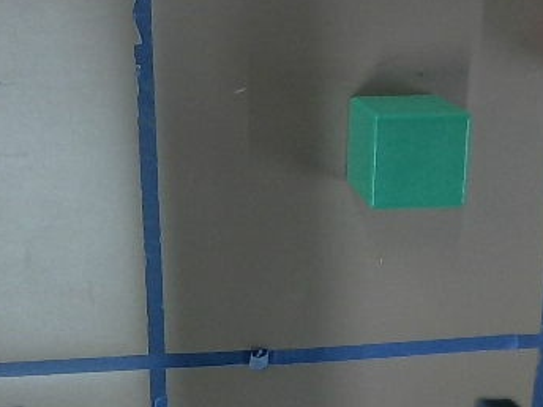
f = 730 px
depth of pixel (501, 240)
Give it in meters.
0.455
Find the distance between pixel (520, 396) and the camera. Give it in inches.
19.5
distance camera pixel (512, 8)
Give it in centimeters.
40.8
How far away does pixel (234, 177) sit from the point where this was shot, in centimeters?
41.8
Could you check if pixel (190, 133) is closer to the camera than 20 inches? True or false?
True.
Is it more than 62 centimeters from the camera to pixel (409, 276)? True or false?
False.
